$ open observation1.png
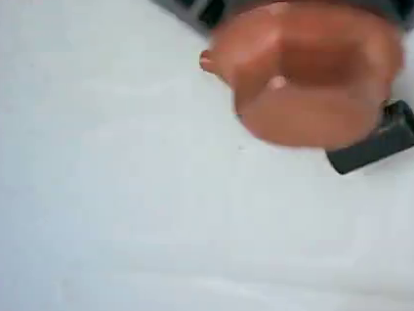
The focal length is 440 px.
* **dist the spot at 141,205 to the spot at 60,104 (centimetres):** 10.6
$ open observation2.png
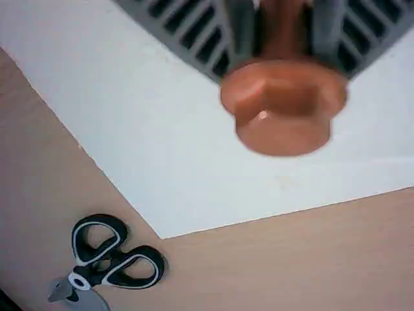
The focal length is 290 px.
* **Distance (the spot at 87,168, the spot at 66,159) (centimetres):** 2.1
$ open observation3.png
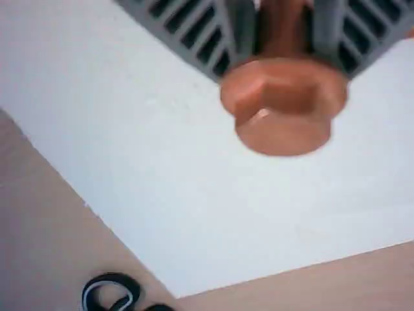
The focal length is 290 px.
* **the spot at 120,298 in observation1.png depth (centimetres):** 31.9
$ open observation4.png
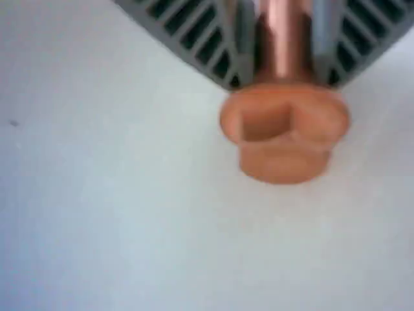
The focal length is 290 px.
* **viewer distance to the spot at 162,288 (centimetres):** 15.9
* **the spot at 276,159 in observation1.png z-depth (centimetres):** 34.9
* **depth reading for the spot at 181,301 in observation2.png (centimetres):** 27.8
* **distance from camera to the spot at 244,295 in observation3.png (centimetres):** 26.1
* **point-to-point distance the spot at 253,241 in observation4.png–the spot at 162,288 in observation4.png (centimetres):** 5.5
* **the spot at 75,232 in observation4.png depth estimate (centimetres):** 14.1
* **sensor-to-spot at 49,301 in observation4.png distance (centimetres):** 15.0
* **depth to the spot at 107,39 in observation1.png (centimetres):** 37.6
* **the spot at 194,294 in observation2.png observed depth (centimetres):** 28.0
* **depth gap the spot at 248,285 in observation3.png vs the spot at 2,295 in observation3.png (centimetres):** 4.5
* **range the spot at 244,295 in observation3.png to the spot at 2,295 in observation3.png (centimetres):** 19.4
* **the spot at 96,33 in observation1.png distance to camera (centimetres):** 37.6
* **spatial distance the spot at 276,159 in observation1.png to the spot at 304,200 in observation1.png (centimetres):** 3.8
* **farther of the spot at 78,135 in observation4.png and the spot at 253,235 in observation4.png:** spot at 253,235 in observation4.png
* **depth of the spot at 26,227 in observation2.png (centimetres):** 28.1
